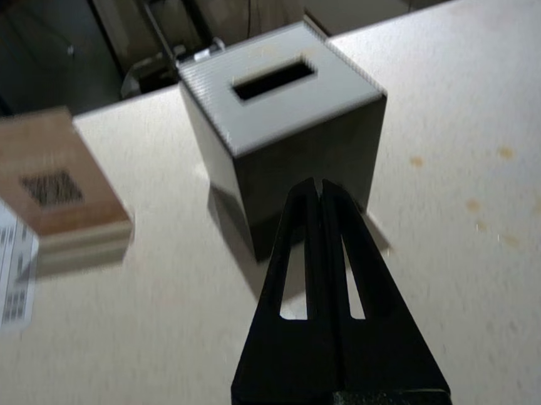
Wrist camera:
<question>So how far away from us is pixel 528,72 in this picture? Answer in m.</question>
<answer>0.552 meters from the camera.</answer>
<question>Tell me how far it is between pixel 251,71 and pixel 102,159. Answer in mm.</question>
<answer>Just about 263 millimeters.</answer>
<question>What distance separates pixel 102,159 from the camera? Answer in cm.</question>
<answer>About 52.0 centimeters.</answer>
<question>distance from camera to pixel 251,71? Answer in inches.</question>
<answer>Around 13.9 inches.</answer>
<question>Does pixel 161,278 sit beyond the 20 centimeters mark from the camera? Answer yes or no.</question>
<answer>yes</answer>
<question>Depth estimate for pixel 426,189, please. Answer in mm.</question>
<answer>Maybe 448 millimeters.</answer>
